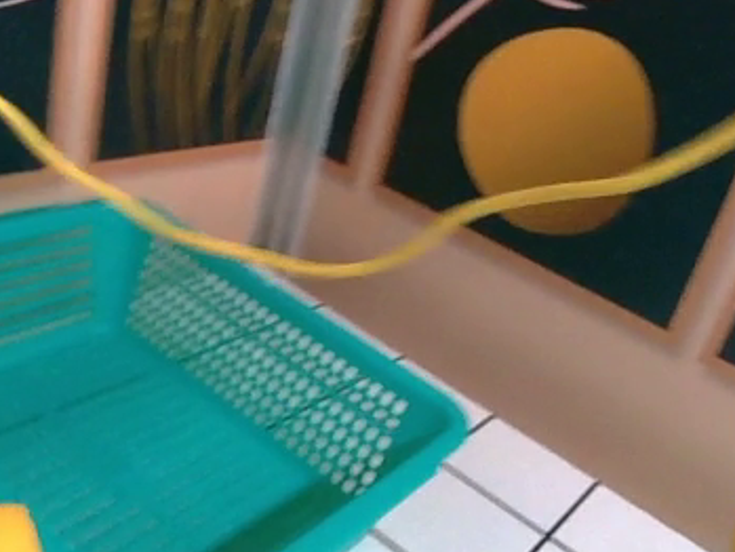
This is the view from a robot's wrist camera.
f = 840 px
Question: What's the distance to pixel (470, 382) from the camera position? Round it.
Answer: about 81 cm

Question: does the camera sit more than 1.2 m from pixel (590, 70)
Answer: no

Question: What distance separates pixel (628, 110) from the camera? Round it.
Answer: about 67 cm

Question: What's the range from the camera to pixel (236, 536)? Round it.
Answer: about 52 cm

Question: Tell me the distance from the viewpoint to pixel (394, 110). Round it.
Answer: about 80 cm

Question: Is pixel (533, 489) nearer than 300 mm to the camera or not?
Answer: no

